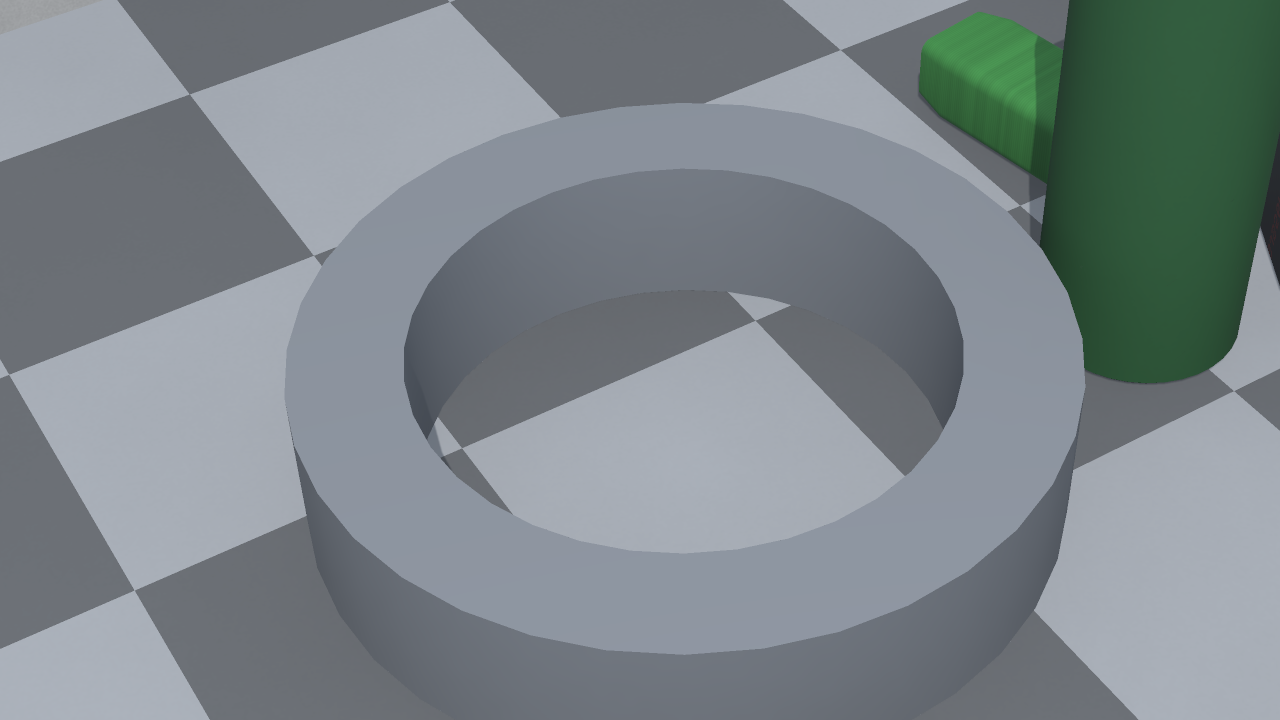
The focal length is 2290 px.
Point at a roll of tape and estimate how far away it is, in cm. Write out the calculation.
Location: (700, 618)
Edge pixels: (287, 411), (1081, 411)
Apparent size = 1081 - 287 = 794 px
Actual size ~ 10.5 cm
Depth = focal length * actual size / apparent size = 2290 * 10.5 / 794 = 30.3 cm
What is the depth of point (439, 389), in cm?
33.5
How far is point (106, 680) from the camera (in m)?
0.302
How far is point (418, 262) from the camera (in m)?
0.325
